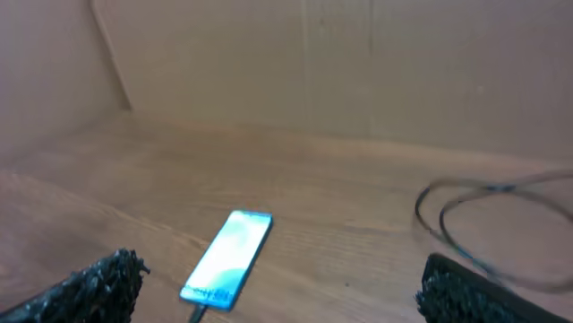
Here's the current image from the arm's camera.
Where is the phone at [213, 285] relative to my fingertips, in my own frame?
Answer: 9.0 cm left, then 22.5 cm down, then 19.5 cm forward.
